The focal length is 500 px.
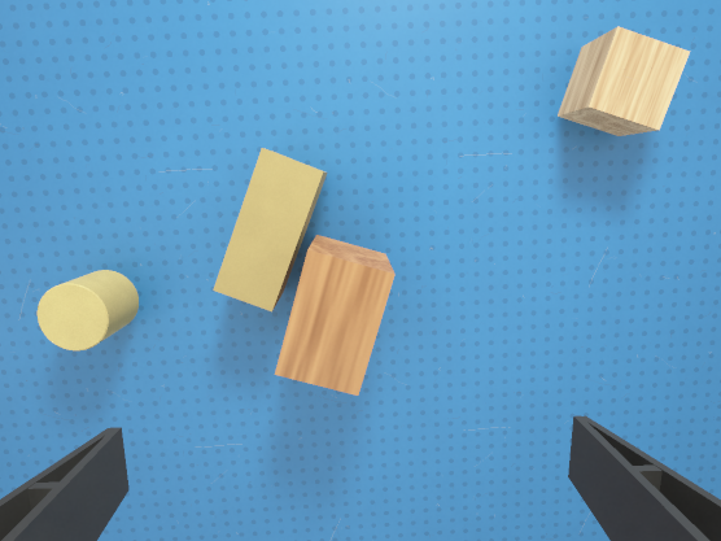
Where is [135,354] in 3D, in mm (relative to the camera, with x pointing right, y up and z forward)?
(-128, -48, 286)

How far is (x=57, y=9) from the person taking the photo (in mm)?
253

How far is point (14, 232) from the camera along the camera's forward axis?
0.27 meters

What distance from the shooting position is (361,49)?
0.26 m

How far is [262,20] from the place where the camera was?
0.26 metres

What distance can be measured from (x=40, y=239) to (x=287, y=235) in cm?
14.4

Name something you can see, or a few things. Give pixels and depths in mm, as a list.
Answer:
- cylinder [87, 309]: 243 mm
- block [335, 315]: 223 mm

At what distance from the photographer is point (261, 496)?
11.98 inches

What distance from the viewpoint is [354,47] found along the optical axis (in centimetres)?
25.9

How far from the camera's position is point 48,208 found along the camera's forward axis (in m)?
0.27

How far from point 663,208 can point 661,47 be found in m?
0.09

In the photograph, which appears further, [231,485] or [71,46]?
[231,485]

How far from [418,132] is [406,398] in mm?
152

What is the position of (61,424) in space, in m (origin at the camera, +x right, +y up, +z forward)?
(-0.175, -0.090, 0.293)

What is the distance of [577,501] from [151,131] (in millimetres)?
331

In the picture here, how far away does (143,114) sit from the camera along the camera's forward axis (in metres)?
0.26

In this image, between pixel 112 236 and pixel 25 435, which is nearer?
pixel 112 236
